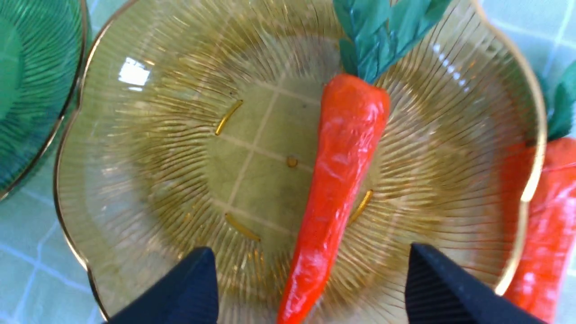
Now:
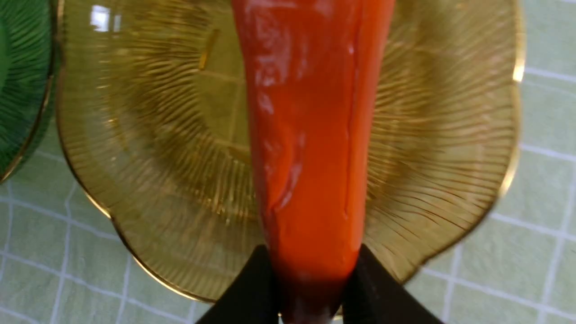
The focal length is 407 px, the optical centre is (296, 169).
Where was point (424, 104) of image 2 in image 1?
[428, 204]
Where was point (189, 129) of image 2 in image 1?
[191, 189]
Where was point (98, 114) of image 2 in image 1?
[97, 161]
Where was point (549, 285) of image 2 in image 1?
out of view
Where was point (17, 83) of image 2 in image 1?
[19, 117]
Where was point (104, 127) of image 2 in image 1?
[102, 175]
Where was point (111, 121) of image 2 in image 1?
[110, 170]
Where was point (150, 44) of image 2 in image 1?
[168, 102]
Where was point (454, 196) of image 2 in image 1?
hidden
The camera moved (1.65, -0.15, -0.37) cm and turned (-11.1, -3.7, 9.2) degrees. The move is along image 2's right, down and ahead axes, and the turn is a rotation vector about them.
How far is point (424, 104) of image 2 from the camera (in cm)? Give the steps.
In image 1: (428, 204)
Lens distortion: small
Corrected for the turn = (428, 204) rotated by (11.1, 3.7, -9.2) degrees = (456, 101)
Disparity in x = 456 - 424 = 32 px
Pixels from centre = 456 - 296 = 160 px
Depth = (focal length * move right - pixels from centre * move ahead) / disparity = (407 * 1.65 - 160 * (-0.37)) / 32 = (671.55 - (-59.2)) / 32 = 730.75 / 32 = 22.8 cm
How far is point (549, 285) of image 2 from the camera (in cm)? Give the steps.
In image 1: out of view, so can't triangulate
Estimated depth: about 21.9 cm
